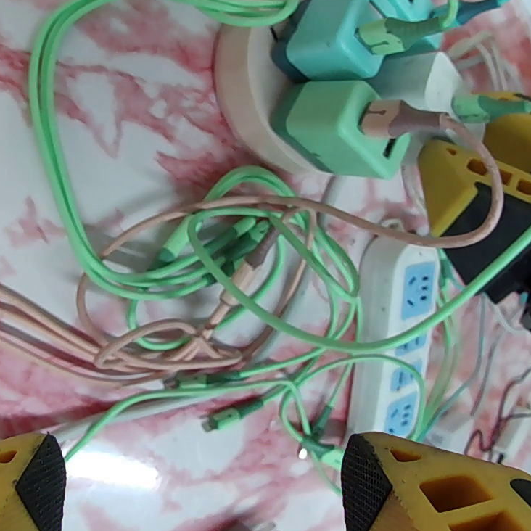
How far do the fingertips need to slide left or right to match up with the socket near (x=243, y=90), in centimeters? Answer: 3.1 right
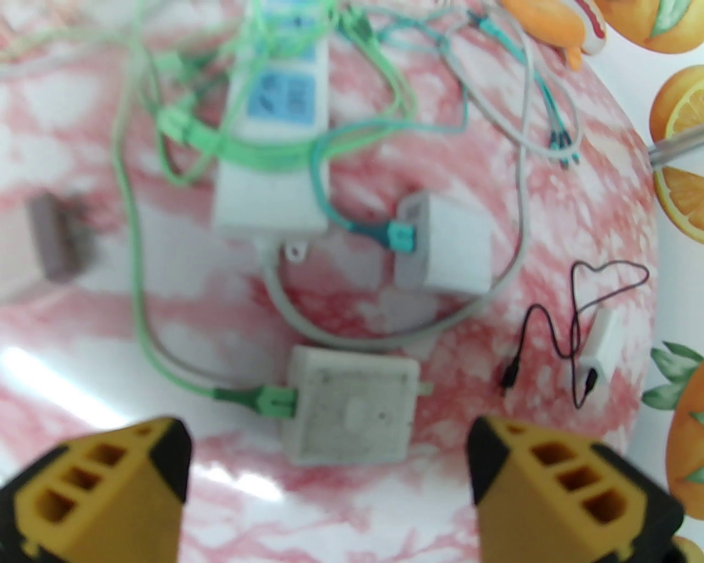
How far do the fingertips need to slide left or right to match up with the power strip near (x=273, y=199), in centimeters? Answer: 2.7 left
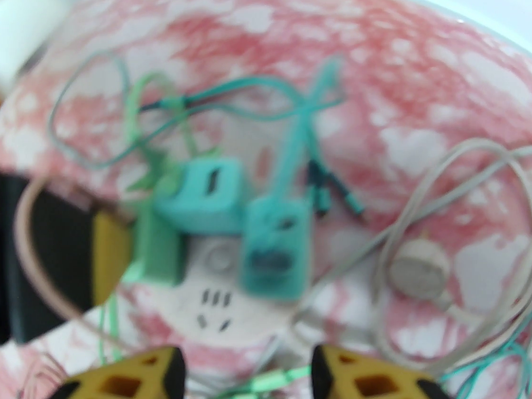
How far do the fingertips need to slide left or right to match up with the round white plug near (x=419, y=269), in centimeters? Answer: 8.9 right
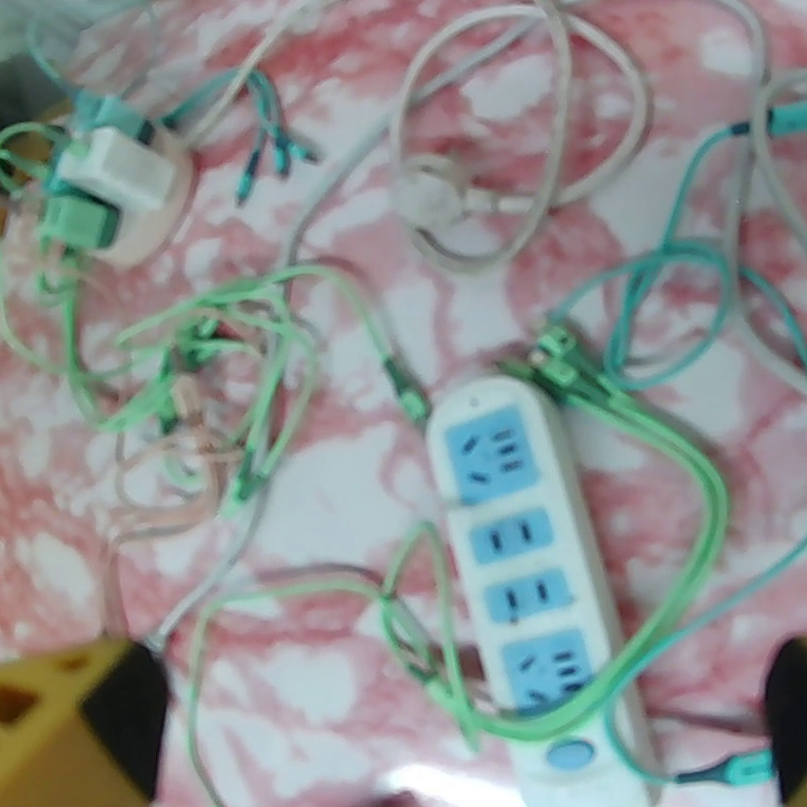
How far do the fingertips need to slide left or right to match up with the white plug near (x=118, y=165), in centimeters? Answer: 20.6 left
